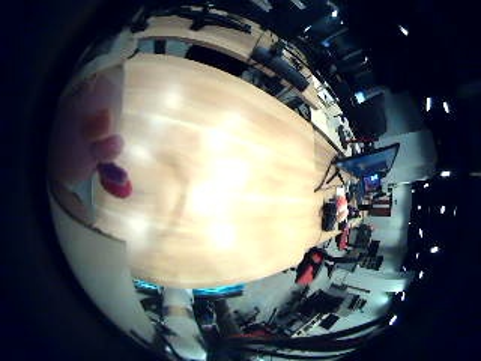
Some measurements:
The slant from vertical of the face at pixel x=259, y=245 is 90 deg.
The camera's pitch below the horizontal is 66 deg.
